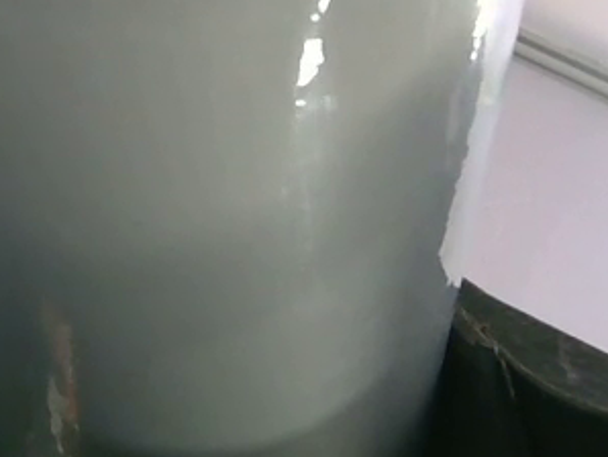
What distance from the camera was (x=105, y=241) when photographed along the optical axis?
66 mm

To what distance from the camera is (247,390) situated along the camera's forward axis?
0.078 m

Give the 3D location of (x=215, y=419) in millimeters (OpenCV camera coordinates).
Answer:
(-9, 18, 79)

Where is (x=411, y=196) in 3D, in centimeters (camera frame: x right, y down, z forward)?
(1.0, -0.3, 7.5)

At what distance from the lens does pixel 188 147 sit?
0.061m

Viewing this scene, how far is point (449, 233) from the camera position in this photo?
8.5cm

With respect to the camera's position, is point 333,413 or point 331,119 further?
point 333,413

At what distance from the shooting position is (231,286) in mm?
70

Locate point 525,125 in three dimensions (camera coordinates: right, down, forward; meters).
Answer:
(0.270, -0.128, 1.011)

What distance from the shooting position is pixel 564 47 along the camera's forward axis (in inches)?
39.47

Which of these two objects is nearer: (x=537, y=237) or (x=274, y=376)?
(x=274, y=376)

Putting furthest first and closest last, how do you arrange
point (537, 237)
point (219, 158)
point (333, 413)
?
1. point (537, 237)
2. point (333, 413)
3. point (219, 158)

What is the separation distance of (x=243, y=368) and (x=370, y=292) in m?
0.014

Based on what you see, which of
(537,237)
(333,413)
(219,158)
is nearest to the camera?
(219,158)

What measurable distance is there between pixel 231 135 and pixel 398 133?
0.051 feet

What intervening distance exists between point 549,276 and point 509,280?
4.7cm

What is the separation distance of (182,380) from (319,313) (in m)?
0.014

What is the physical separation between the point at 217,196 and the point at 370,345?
27 mm

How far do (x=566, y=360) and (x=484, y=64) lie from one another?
1.25 inches

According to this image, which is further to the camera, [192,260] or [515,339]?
[515,339]

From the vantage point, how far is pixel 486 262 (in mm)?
969

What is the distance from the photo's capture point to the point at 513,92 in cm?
102.3

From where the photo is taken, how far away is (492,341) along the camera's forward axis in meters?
0.089
